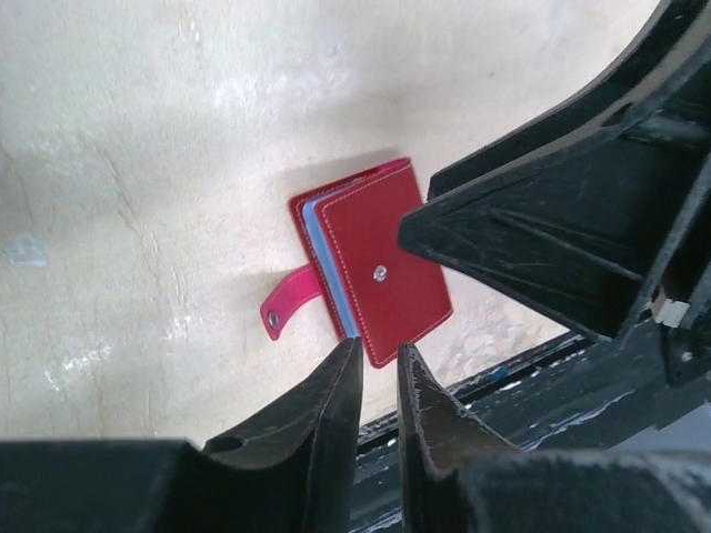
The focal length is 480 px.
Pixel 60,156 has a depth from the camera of 24.4 centimetres.
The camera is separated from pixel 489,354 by 35.4 centimetres.
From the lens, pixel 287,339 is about 30.3 centimetres away.
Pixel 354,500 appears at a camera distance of 34.7 centimetres.
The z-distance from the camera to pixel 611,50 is 31.7 centimetres.
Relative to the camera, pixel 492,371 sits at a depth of 36.0 centimetres.
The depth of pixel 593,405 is 39.5 centimetres.
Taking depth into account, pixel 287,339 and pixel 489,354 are 15.4 centimetres apart.
